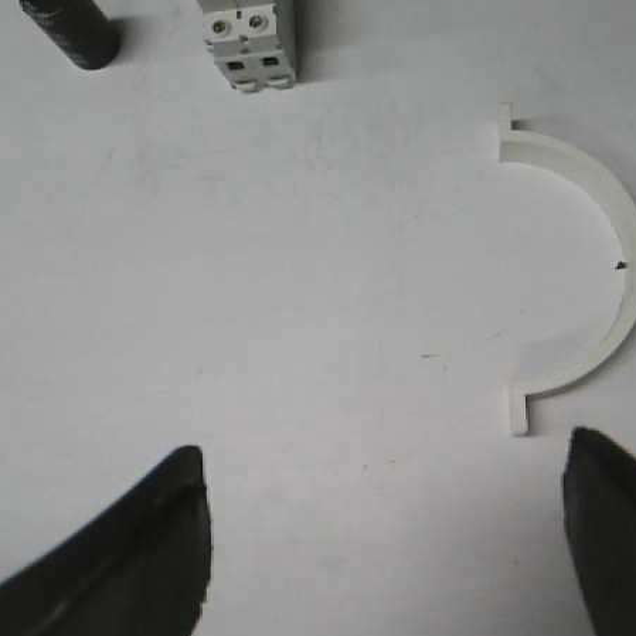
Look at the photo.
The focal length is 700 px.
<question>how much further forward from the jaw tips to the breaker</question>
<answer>~9.9 inches</answer>
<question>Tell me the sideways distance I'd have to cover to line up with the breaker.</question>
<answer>2.6 inches to the left</answer>
